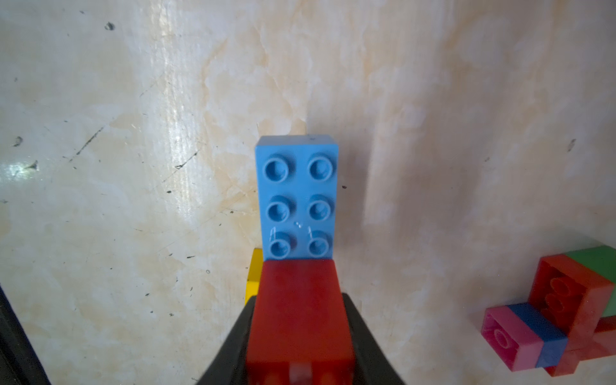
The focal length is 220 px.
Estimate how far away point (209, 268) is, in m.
0.168
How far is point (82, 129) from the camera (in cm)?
12.9
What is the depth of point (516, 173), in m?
0.154
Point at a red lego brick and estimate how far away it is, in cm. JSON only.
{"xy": [300, 332], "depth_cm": 6.8}
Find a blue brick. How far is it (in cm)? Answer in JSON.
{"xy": [296, 159], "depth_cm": 8.1}
